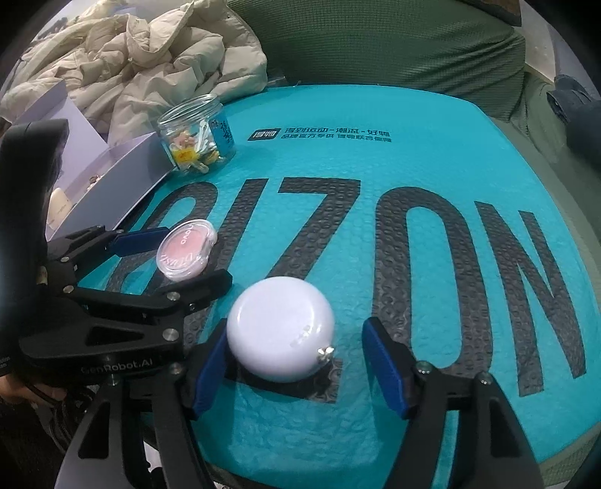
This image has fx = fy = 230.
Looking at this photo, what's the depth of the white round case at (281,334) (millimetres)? About 90 millimetres from the camera.
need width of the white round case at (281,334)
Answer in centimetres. I'd estimate 4.7 centimetres.
